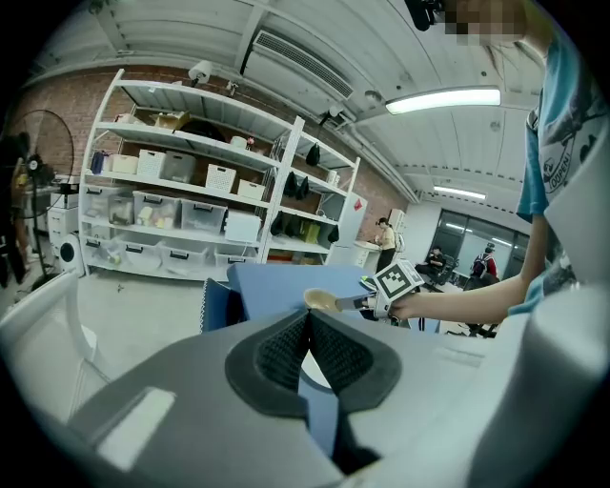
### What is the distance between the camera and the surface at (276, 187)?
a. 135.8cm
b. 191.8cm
a

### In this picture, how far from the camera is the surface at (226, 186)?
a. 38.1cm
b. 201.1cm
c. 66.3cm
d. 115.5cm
d

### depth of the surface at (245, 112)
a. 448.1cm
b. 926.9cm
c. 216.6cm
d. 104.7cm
d

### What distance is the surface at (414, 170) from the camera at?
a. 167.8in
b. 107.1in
b

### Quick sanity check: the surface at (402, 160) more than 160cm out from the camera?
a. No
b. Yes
b

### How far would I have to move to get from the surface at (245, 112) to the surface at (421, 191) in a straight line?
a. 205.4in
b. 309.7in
a

